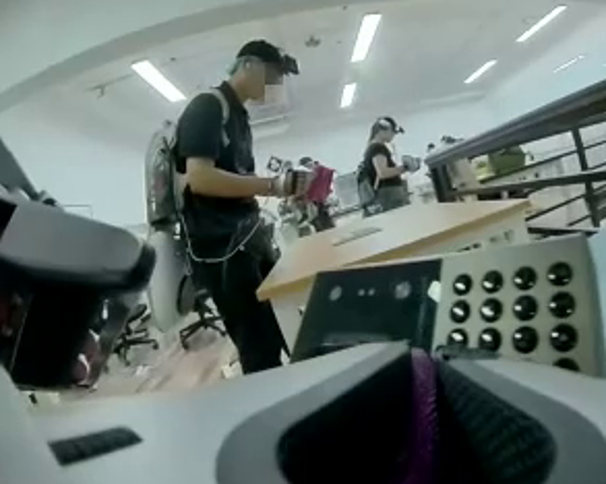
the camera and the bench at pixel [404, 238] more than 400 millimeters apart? Yep.
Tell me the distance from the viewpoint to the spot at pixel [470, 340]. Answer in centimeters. Approximately 10.3 centimeters.
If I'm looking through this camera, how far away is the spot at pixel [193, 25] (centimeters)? Approximately 163.5 centimeters.
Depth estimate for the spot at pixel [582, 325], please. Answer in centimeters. Approximately 7.2 centimeters.
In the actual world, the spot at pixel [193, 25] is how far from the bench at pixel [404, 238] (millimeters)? Approximately 1743 millimeters.
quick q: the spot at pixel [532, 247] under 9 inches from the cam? Yep.
